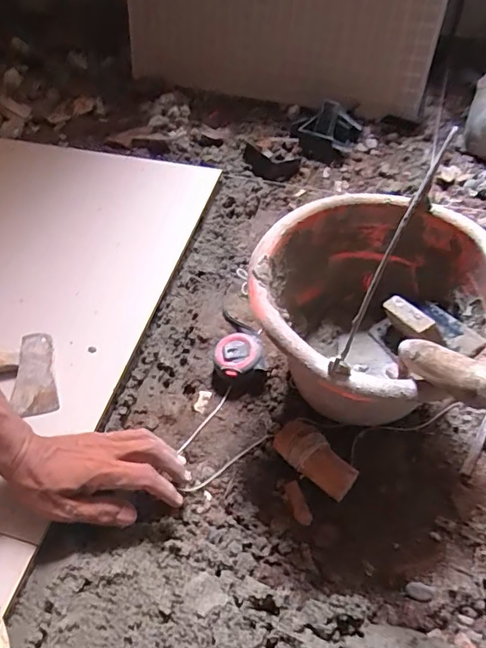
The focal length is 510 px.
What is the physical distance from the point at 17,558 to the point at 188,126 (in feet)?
2.633

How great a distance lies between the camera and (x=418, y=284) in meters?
0.575

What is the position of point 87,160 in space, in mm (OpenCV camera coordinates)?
(-257, -267, 835)

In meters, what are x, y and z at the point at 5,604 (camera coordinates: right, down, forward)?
(-0.209, 0.246, 0.423)

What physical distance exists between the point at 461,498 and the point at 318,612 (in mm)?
191

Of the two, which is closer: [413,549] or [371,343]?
[413,549]

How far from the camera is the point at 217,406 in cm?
60.0

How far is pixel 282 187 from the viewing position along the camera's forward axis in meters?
0.832

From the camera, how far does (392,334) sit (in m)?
0.587

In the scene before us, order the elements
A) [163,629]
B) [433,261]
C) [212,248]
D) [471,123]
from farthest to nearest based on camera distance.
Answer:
[471,123], [212,248], [433,261], [163,629]

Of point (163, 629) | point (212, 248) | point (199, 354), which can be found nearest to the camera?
point (163, 629)

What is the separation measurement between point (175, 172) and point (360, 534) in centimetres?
58.5

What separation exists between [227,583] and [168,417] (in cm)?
20.3

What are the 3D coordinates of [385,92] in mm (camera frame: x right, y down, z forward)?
(272, -445, 1012)

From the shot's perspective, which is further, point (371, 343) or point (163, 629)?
point (371, 343)

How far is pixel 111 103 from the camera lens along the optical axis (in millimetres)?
1106

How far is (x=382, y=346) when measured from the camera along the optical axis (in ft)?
1.892

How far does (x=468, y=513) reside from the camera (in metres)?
0.506

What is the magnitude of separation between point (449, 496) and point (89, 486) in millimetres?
359

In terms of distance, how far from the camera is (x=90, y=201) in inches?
31.78

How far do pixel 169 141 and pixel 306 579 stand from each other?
0.767m

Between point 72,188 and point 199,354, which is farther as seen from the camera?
point 72,188

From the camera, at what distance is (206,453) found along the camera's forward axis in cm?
56.4
